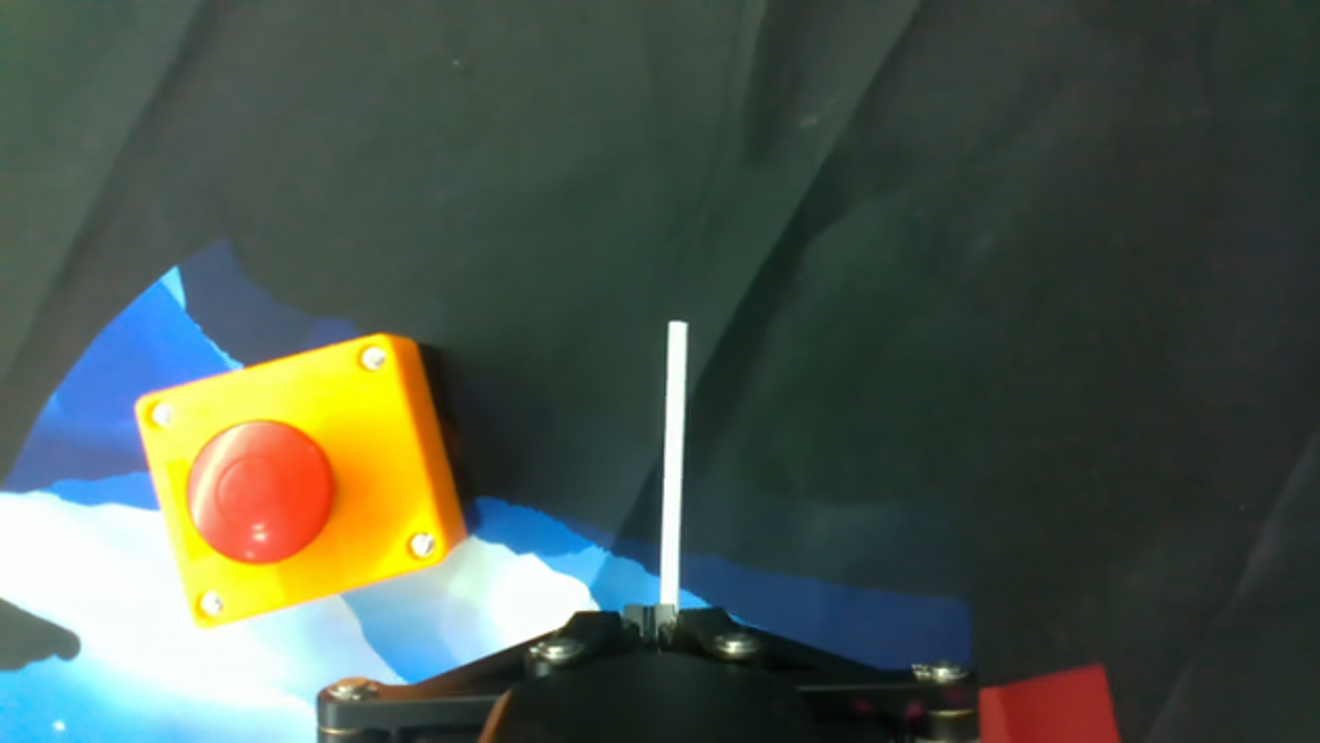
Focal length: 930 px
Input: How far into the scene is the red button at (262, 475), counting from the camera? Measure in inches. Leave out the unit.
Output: 10
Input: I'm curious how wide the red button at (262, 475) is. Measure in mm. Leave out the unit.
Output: 38
